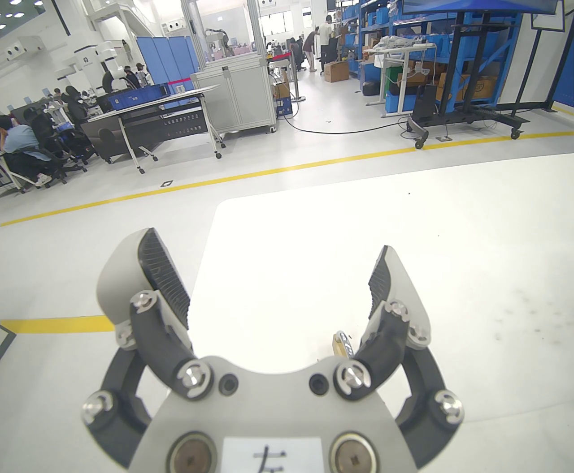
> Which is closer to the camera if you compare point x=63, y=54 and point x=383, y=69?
Point x=383, y=69.
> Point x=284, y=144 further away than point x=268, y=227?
Yes.
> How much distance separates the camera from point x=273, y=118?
3.15 m.
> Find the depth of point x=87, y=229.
2.03 m.
